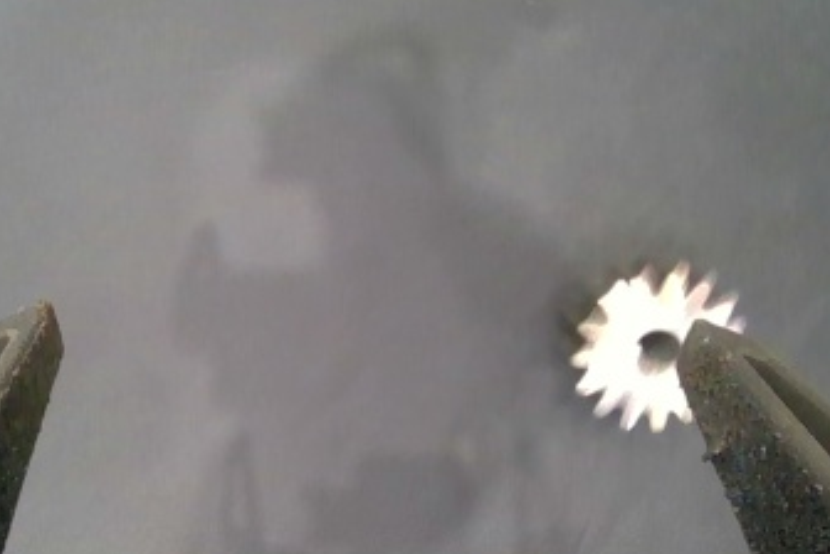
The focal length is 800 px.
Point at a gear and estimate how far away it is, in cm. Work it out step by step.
Position in the image: (645, 312)
Edge pixels: (614, 410), (688, 275)
Apparent size = sqrt((688 - 614)^2 + (410 - 275)^2) = 154 px
Actual size ≈ 4.9 cm
Distance from the camera = focal length * actual size / apparent size = 800 * 4.9 / 154 = 25.5 cm
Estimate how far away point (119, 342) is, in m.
0.294
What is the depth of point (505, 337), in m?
0.284
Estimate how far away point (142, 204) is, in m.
0.277
